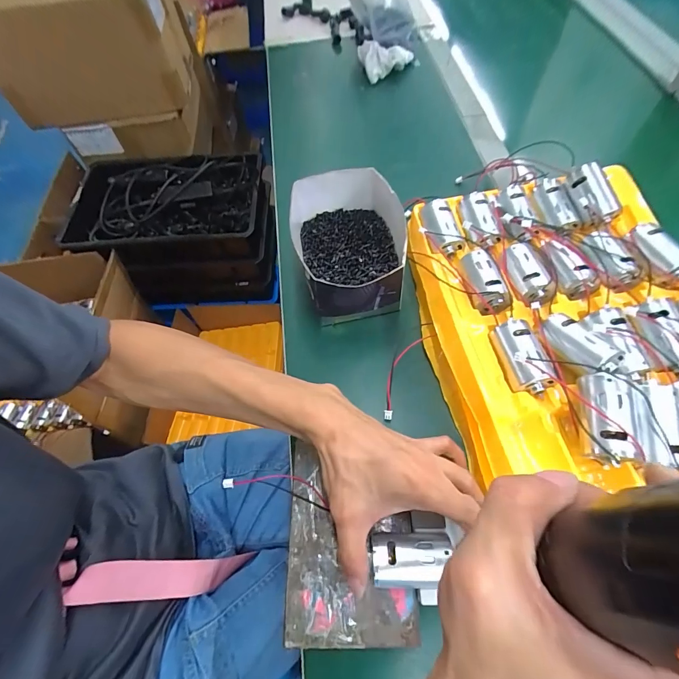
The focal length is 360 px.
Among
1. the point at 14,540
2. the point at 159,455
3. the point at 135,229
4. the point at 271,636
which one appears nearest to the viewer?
the point at 14,540

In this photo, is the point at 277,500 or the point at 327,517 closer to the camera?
the point at 327,517

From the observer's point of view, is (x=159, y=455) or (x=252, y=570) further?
(x=159, y=455)

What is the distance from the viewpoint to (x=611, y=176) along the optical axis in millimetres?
396

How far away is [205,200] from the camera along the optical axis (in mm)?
793

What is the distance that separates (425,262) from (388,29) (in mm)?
553

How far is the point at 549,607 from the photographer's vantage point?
106 mm

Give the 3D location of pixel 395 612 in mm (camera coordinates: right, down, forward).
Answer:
(41, 201, 267)

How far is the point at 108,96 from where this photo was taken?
0.744 m

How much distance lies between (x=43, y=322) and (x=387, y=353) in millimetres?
332

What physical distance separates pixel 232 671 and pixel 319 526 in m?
0.197

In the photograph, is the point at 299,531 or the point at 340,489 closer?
the point at 340,489

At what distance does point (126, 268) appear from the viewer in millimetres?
803

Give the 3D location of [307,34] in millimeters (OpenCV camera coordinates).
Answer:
(-67, -632, 752)

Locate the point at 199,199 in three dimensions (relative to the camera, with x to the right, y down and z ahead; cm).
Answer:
(-30.4, -30.6, 79.1)

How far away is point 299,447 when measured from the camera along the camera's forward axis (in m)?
0.324

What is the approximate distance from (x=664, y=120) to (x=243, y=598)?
975mm

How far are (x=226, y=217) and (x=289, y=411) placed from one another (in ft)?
2.060

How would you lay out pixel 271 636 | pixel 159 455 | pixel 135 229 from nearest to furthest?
pixel 271 636
pixel 159 455
pixel 135 229

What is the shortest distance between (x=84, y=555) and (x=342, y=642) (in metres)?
0.246

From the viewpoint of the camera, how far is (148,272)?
84.6 cm

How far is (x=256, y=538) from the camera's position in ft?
1.396

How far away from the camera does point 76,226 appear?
0.788 m
